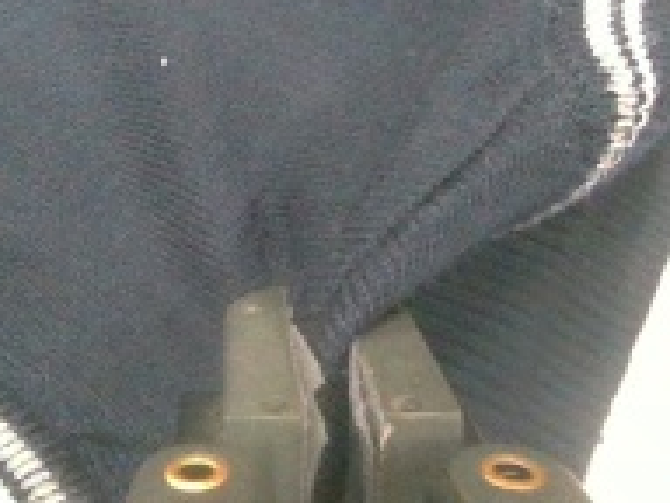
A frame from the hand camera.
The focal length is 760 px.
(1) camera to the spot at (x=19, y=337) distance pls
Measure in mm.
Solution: 120 mm.
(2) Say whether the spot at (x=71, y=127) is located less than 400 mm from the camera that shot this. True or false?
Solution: True.
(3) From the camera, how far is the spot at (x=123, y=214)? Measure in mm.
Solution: 147 mm.
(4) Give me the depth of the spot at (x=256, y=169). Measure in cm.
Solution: 16.0 cm.
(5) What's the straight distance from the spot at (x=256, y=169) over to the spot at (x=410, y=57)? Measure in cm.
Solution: 4.8 cm.
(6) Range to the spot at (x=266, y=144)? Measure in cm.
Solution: 16.4 cm.
